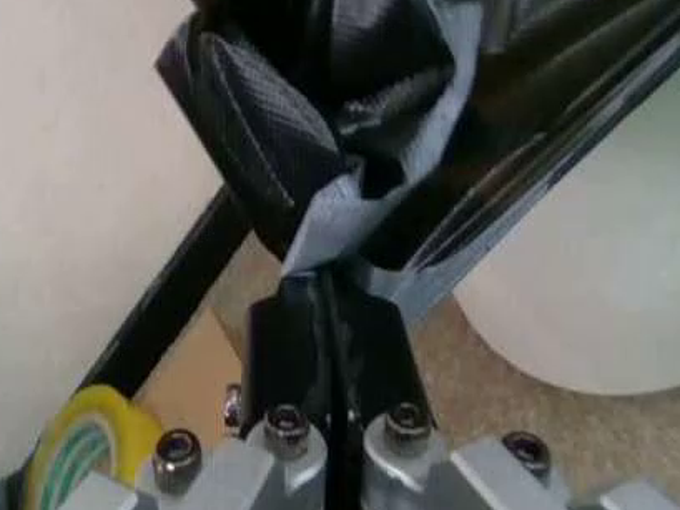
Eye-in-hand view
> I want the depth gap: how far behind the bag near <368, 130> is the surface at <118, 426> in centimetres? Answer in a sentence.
My estimate is 24.3 cm.
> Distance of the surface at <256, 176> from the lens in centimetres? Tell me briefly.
12.0 cm, roughly.
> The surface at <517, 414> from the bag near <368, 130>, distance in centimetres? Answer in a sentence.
I get 27.3 cm.
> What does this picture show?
A close-up from a gripper's camera shows its two black fingers closed on crumpled dark material, with a yellow roll at the lower left and a white rounded object on the right.
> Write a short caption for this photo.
A robot gripper pinches a crumpled, shiny black material.
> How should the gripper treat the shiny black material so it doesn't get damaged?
Hold it firmly but pull gently to avoid tearing.
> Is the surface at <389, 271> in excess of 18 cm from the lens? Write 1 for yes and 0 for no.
0
